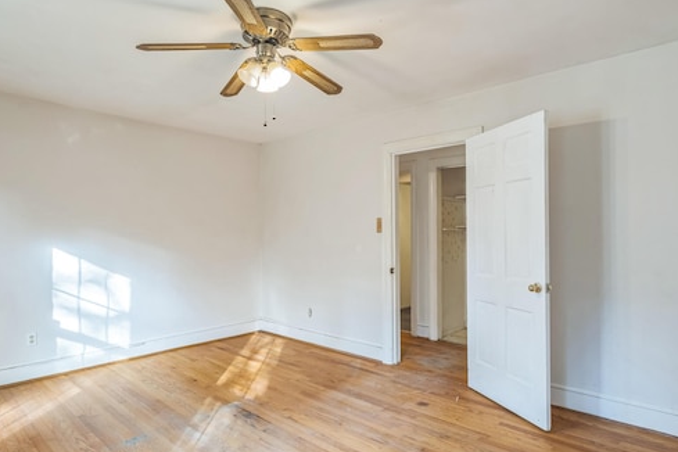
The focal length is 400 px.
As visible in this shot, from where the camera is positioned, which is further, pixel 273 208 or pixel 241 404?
pixel 273 208

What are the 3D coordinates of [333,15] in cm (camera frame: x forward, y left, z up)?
(217, 3, 114)

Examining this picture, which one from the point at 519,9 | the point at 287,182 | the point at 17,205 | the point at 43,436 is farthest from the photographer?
the point at 287,182

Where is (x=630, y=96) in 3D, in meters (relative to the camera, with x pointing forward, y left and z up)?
(2.67, -1.95, 0.87)

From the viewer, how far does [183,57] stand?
265 cm

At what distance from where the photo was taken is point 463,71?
2947 millimetres

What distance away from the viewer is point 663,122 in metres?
2.56

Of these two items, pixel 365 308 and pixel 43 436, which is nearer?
pixel 43 436

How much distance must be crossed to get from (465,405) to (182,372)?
2526mm

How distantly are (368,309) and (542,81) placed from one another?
8.48 ft

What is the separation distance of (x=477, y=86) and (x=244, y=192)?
3.14 metres

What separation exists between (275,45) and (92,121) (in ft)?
8.86

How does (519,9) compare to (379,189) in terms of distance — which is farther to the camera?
(379,189)

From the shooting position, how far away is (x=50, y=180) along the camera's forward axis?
367cm

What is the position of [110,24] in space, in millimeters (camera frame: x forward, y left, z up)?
(2244, 1286, 1135)

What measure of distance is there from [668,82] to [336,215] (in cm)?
298

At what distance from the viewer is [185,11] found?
2112 millimetres

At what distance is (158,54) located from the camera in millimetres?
2607

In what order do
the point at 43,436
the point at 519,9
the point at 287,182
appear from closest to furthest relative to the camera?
the point at 519,9 → the point at 43,436 → the point at 287,182

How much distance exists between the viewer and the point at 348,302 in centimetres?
434

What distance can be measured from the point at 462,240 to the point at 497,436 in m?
3.26

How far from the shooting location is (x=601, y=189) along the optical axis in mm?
2786

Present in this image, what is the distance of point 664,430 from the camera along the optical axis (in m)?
2.54
